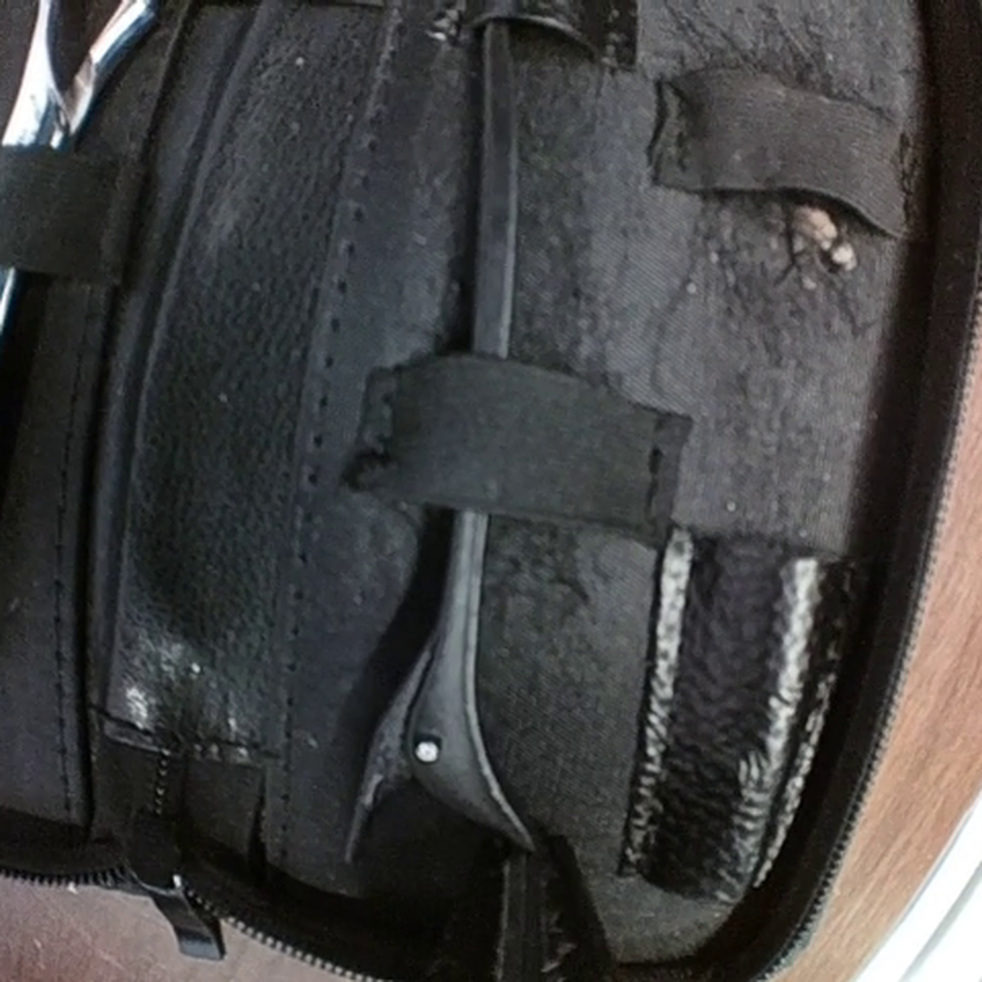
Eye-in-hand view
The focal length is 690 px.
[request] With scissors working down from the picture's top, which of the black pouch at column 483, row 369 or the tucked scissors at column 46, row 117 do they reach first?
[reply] The tucked scissors.
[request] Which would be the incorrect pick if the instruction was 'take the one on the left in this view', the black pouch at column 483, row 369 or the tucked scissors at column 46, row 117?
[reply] The black pouch.
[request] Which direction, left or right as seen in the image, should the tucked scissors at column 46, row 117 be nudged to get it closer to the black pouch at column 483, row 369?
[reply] Right.
